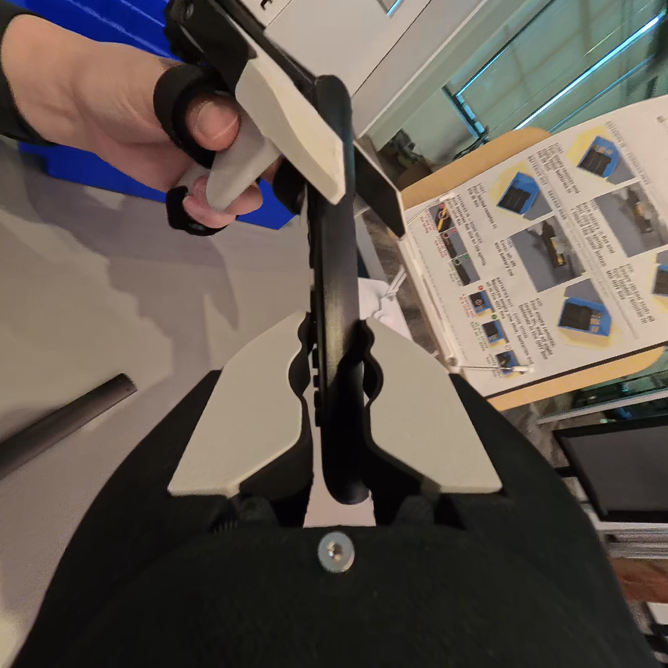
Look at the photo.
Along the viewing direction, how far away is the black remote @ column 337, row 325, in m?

It's about 0.122 metres away.

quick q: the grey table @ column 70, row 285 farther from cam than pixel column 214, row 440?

yes

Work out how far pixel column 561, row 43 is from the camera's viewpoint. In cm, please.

Its depth is about 342.4 centimetres.

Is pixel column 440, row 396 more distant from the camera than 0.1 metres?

no

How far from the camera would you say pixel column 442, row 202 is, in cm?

Estimated at 44.1 centimetres.

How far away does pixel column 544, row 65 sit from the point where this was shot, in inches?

It's 144.0 inches away.

